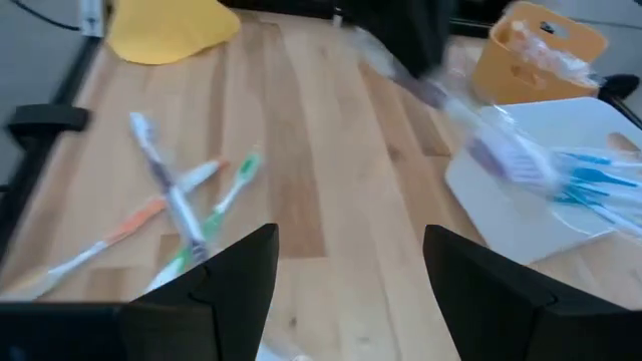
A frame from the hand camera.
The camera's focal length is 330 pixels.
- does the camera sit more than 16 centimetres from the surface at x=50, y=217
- Yes
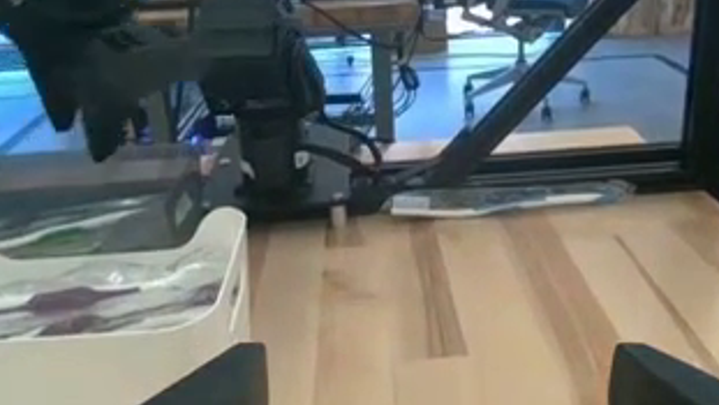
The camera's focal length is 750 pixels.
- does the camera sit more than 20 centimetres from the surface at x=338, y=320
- Yes
